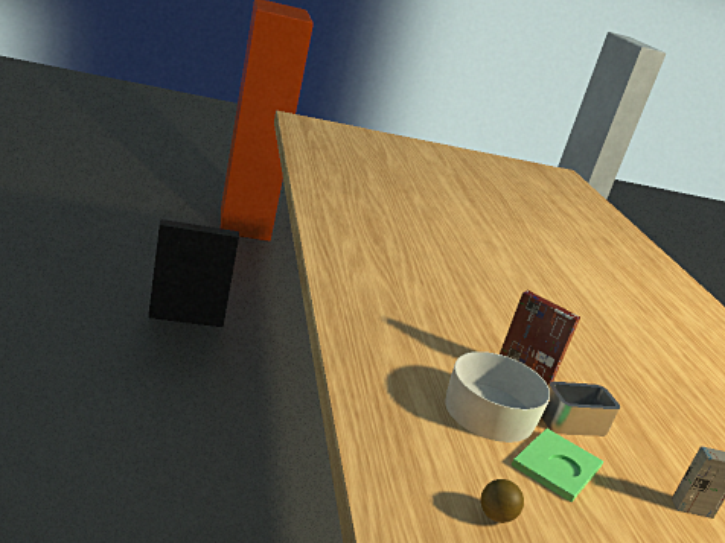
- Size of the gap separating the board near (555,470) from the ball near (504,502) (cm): 6.5 centimetres
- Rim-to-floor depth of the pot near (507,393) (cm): 4.3 centimetres
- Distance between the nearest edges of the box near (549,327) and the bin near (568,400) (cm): 3.4 centimetres
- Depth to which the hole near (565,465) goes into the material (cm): 0.5 centimetres
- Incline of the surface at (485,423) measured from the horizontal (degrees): 86 degrees
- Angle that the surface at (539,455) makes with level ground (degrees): 0 degrees
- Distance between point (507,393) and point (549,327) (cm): 9.3 centimetres
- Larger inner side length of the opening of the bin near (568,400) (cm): 6.7 centimetres
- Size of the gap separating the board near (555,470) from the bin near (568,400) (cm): 1.4 centimetres
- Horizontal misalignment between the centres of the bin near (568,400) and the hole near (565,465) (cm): 10.6 centimetres
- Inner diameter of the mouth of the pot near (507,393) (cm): 10.8 centimetres
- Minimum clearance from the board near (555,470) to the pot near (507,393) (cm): 0.8 centimetres
